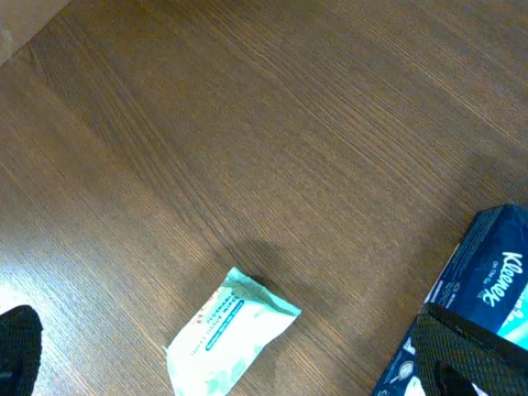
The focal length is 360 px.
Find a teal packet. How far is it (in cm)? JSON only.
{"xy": [243, 317], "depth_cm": 28.9}
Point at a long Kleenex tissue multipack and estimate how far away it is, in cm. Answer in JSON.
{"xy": [512, 284], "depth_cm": 25.8}
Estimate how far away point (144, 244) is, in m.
0.358
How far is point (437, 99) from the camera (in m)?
0.354
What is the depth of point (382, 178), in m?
0.344
